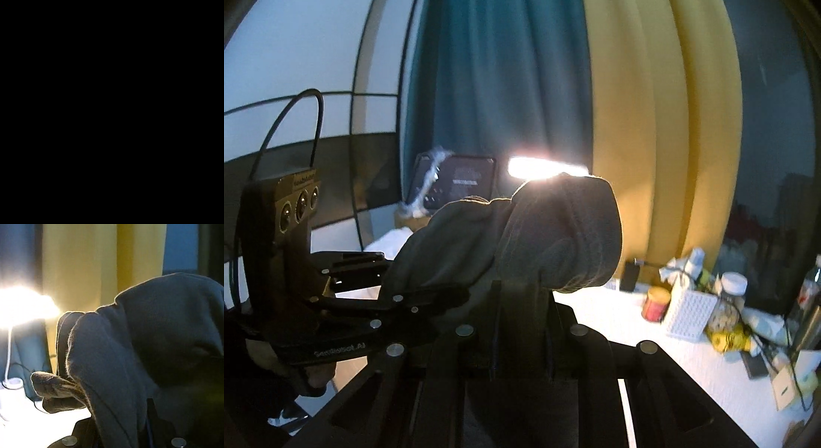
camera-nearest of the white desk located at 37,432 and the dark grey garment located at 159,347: dark grey garment
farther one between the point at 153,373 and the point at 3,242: point at 3,242
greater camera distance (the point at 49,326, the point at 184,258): point at 184,258
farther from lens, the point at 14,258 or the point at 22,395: point at 22,395
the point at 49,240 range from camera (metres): 0.431
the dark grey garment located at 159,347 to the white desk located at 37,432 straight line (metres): 0.409
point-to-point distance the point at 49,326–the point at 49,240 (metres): 0.226
